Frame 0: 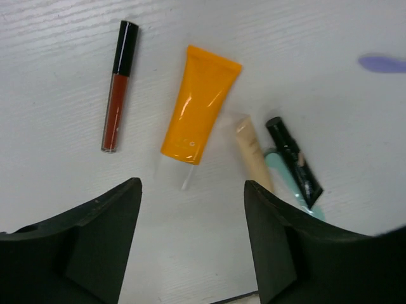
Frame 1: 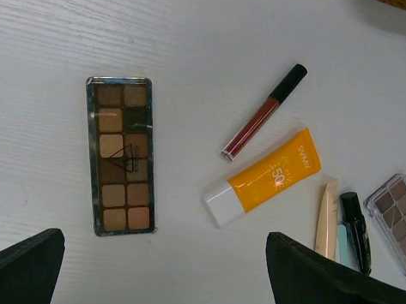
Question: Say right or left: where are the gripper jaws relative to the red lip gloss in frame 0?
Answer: right

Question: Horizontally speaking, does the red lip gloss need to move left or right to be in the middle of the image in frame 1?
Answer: left

